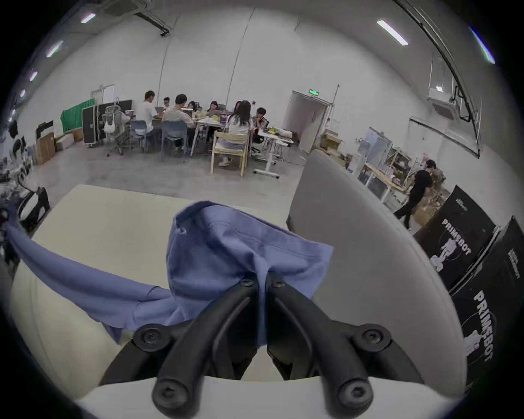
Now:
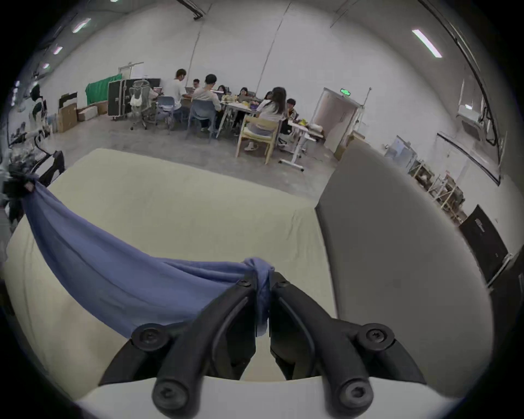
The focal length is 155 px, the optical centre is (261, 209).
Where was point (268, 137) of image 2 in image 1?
[239, 150]
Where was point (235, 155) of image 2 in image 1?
[210, 172]
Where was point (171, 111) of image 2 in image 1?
[144, 135]
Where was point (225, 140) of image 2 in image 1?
[200, 156]
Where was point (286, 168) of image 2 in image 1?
[262, 178]
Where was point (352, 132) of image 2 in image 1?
[324, 131]
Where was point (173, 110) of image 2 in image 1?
[145, 133]
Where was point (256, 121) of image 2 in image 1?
[226, 136]
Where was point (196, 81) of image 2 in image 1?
[167, 99]
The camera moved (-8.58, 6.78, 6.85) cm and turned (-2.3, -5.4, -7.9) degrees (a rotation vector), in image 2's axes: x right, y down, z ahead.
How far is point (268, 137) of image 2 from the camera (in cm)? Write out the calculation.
In image 1: (239, 150)
Lens distortion: too large to triangulate
Depth by eye ≈ 229.1 cm
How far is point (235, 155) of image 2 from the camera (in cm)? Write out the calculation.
In image 1: (210, 172)
Lens distortion: small
With the camera's turn undone = (210, 172) rotated by (2.3, 5.4, 7.9) degrees = (231, 161)
Shift in y = 161 − 155 = 6 px, too small to triangulate
Depth by eye ≈ 240.4 cm
